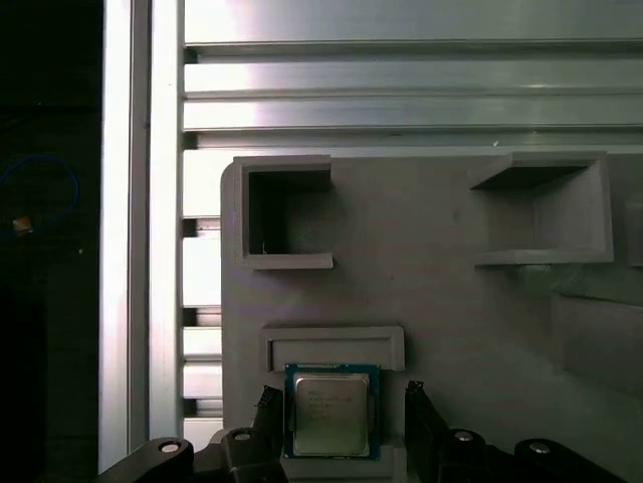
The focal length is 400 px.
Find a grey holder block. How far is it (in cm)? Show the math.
Position in the image: (546, 200)
Endpoints: (485, 209), (608, 206)
Size in pixels = sqrt((608 - 485)^2 + (209 - 206)^2) = 123 px
True size: about 4.7 cm
Distance from the camera = focal length * true size / size in pixels = 400 * 4.7 / 123 = 15.3 cm
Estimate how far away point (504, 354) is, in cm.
16.9
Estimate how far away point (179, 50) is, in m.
0.183
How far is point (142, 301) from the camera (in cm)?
17.9
